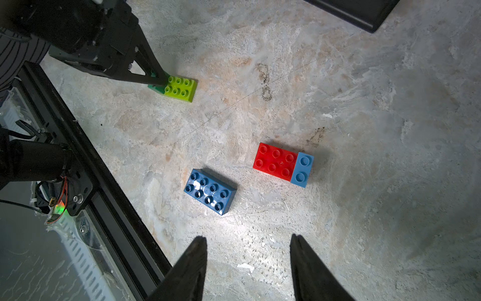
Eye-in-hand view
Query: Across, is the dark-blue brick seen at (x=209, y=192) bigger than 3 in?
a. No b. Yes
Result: a
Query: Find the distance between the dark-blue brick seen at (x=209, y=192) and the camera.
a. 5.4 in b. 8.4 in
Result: b
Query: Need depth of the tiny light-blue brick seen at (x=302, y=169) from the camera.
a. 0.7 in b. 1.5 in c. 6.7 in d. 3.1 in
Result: c
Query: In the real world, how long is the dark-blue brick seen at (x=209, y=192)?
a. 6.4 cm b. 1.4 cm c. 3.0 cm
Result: a
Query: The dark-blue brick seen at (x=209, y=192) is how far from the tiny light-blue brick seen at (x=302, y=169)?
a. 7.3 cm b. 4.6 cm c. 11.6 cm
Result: c
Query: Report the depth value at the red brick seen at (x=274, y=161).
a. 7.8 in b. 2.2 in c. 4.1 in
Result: a
